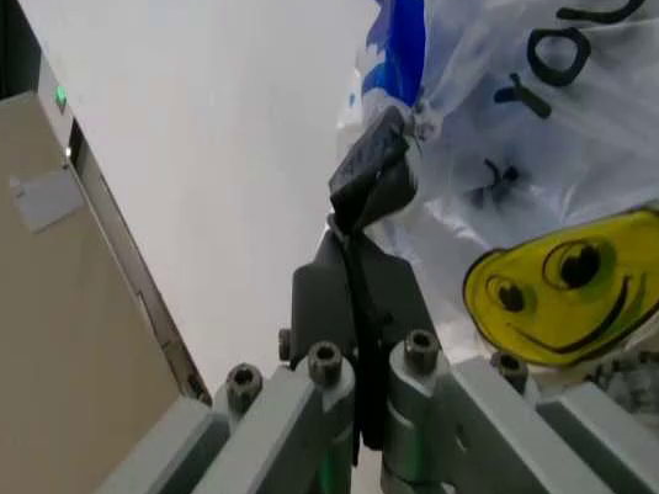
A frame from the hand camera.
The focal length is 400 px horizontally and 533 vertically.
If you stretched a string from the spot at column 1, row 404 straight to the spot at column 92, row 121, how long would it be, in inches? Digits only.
51.7
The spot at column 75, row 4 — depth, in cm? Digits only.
70.5
